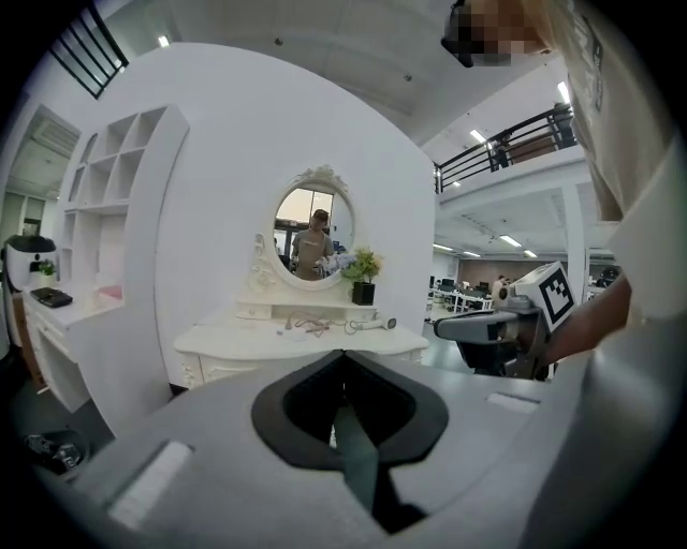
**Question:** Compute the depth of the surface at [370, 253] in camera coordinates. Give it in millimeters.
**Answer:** The depth is 893 mm.

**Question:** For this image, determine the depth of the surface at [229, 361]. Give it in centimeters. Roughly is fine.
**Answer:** It's 41 cm away.

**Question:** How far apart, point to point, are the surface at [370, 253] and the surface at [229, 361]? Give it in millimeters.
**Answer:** Around 803 mm.

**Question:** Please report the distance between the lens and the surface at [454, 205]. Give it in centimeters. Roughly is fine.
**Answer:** I'd estimate 294 cm.

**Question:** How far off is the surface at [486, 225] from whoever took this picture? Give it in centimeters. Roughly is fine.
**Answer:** It's 354 cm away.

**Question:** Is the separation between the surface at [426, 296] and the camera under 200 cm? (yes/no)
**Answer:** yes

